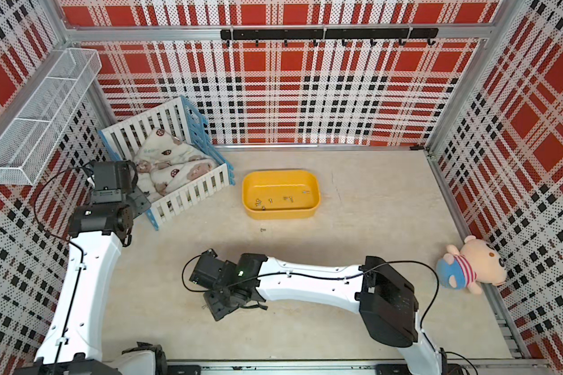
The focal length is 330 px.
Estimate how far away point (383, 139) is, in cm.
126.6
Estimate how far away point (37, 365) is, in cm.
38.4
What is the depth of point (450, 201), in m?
1.14
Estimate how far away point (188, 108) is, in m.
1.13
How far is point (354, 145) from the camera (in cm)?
128.6
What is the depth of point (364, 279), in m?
0.50
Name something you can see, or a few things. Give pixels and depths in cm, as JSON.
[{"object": "yellow plastic storage box", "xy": [267, 194], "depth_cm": 108.9}]
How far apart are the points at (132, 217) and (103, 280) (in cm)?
13.2
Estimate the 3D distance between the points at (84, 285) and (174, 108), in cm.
77.4
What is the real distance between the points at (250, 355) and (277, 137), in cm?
77.0
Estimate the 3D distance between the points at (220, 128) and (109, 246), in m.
0.81
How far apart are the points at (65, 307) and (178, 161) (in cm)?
77.1
